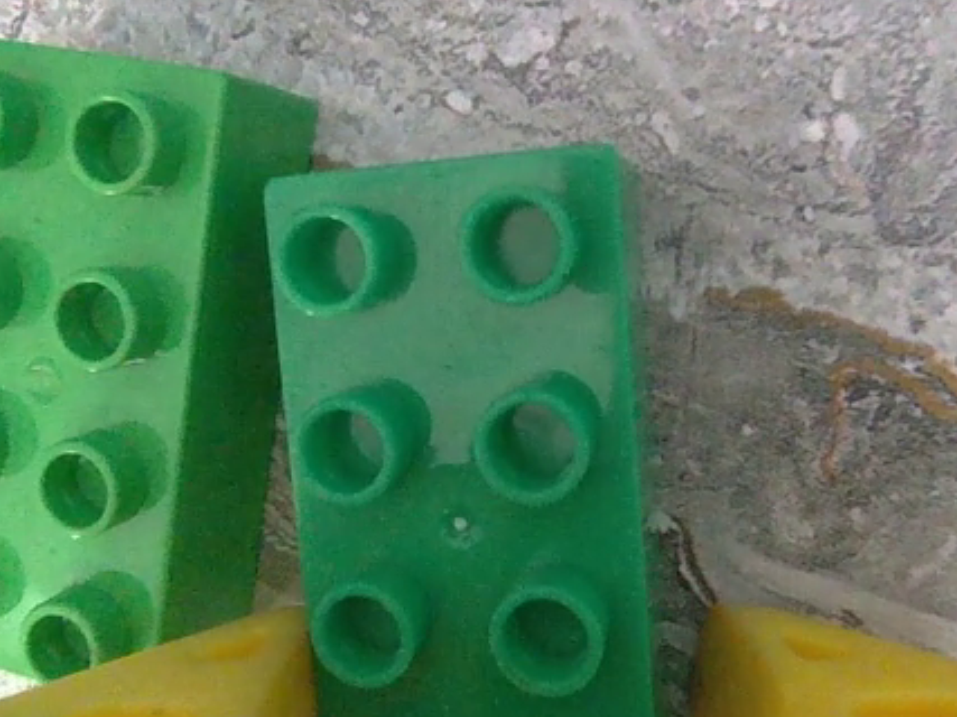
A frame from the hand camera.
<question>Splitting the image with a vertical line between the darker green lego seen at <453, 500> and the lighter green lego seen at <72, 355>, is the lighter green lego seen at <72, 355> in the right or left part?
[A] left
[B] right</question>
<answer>[A]</answer>
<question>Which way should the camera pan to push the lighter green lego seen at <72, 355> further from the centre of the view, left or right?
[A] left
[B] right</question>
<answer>[B]</answer>
